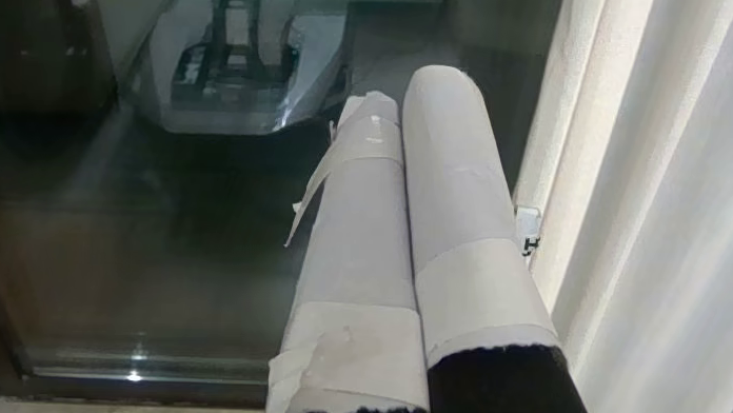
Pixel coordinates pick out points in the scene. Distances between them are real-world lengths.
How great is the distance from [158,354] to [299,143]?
559mm

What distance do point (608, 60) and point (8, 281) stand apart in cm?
95.4

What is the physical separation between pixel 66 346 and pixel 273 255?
45.5cm

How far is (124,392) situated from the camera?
1218 mm

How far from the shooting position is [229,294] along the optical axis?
3.522ft

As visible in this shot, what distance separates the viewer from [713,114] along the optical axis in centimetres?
67.1

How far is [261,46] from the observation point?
29.57 inches

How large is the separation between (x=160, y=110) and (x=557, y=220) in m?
0.488

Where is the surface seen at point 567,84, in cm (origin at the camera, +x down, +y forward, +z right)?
(-9.6, 53.2, 15.9)

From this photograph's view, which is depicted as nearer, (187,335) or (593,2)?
(593,2)

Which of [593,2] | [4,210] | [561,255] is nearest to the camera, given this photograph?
[593,2]

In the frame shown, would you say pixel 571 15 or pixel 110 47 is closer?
pixel 571 15

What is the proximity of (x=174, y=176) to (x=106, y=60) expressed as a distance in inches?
7.45

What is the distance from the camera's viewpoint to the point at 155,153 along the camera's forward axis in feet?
2.847

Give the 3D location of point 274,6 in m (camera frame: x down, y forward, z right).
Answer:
(-0.216, 0.716, -0.100)

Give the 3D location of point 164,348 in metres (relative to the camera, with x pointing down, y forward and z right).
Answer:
(0.246, 1.179, -0.351)

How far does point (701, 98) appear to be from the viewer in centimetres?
66.2

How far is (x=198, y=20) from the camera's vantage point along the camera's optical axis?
0.729m

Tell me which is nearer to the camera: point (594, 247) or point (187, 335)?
point (594, 247)

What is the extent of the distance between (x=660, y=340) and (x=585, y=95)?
0.555 metres

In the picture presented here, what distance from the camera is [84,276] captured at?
1046 millimetres

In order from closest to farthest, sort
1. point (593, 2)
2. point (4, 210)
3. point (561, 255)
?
1. point (593, 2)
2. point (561, 255)
3. point (4, 210)

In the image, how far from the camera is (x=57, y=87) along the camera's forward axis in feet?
2.615
